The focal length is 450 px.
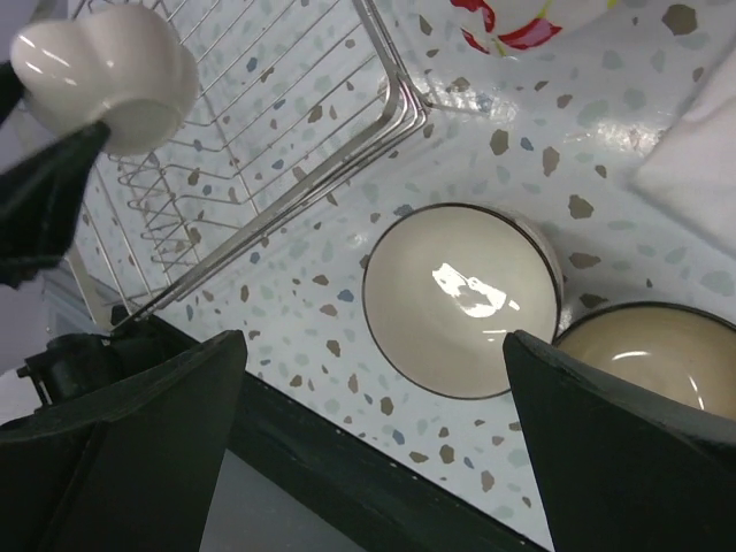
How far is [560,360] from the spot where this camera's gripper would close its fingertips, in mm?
61

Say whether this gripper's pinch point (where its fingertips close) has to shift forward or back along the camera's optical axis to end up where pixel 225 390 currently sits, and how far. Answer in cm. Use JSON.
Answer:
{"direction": "back", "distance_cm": 2.0}

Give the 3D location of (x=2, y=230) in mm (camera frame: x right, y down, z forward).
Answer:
(-185, -26, 221)

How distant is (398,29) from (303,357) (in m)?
0.32

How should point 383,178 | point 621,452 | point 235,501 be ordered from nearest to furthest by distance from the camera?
1. point 621,452
2. point 383,178
3. point 235,501

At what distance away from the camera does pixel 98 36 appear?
0.23m

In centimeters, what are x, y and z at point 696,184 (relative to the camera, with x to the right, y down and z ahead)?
(18.9, -5.8, 26.5)

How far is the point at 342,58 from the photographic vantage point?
0.40 metres

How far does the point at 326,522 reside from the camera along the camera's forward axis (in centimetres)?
49.3

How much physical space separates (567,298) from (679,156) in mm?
119

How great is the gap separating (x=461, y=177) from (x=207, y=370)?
0.960ft

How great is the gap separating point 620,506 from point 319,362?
0.41 meters

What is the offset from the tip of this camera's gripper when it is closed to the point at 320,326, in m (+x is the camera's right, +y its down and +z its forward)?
(-0.056, 0.026, 0.312)

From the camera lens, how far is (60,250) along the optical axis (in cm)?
25.5

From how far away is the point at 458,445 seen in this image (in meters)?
0.41

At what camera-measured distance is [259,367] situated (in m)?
0.52

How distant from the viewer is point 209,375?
11.8 cm

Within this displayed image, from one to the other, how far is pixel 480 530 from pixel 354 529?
0.14 m

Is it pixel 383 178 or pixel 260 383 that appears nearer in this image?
pixel 383 178

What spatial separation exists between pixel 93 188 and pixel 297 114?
14.45 inches

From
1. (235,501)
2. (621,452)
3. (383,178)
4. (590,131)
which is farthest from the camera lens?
(235,501)

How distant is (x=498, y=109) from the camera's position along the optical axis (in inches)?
13.48

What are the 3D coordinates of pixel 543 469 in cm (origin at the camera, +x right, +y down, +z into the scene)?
(4.3, 4.8, 11.6)

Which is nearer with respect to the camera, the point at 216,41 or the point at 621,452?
the point at 621,452

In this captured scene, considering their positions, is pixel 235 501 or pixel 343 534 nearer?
pixel 343 534

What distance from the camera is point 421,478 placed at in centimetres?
43.1

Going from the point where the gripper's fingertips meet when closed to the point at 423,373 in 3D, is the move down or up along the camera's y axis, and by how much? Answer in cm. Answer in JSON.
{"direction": "down", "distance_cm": 3.7}
